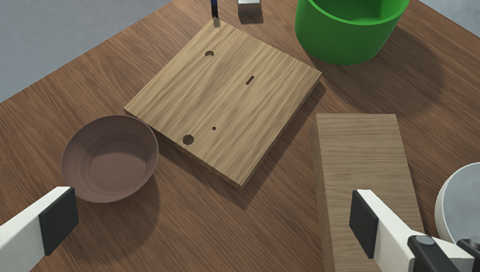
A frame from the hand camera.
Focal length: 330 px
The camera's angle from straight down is 27 degrees.
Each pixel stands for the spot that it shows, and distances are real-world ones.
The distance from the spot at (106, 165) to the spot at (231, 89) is 0.186 metres.
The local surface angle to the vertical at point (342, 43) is 1 degree.
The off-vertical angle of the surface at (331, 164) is 90 degrees.
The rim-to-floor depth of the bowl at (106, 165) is 0.030 metres.
